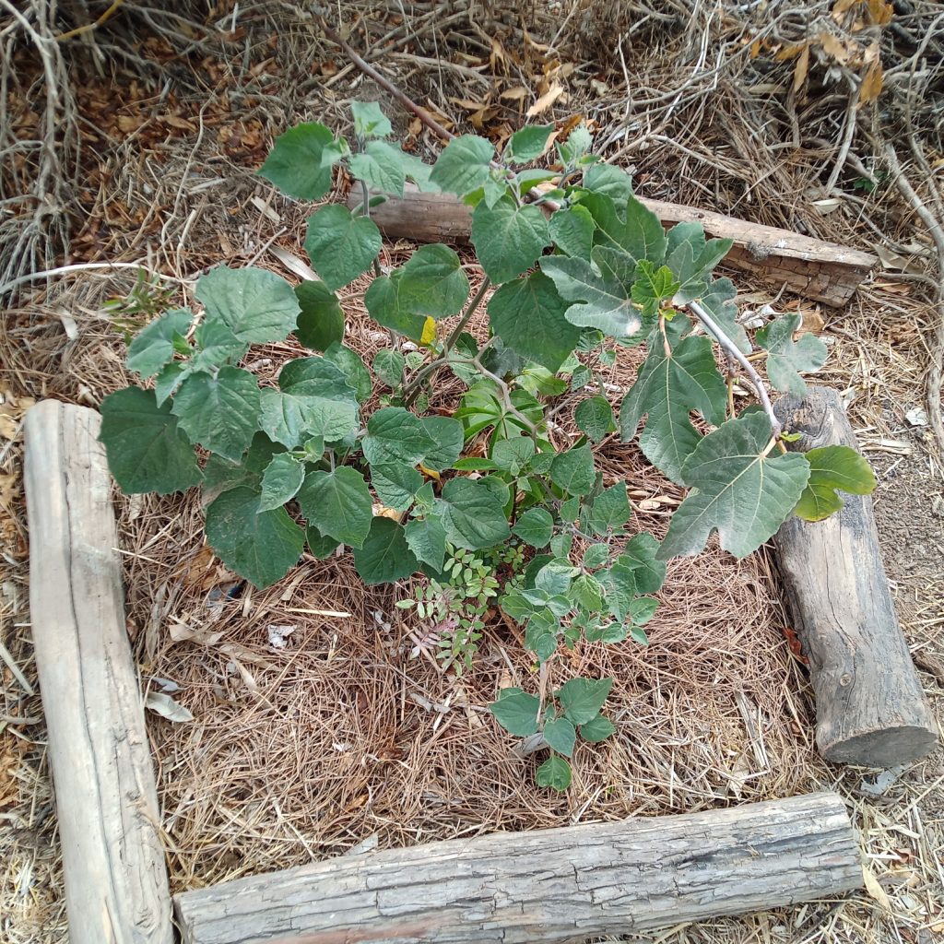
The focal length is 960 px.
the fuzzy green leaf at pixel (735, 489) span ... 0.172 metres
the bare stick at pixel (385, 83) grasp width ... 0.014 metres
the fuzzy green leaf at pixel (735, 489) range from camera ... 0.997 metres
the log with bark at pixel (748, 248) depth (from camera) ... 1.553 metres
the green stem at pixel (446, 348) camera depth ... 1.197 metres
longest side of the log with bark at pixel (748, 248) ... 0.846 metres
